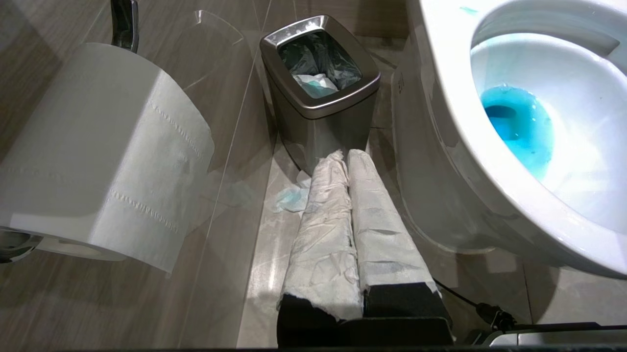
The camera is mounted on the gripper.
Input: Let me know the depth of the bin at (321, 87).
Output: 67.0 centimeters
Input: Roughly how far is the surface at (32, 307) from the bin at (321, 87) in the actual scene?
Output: 56.9 centimeters
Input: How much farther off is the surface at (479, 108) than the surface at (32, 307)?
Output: 19.2 centimeters
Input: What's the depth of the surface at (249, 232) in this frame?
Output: 70.1 centimeters
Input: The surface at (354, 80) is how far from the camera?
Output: 66.9 centimeters
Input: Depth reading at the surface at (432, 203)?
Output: 70.9 centimeters
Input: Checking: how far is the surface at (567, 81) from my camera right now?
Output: 57.5 centimeters
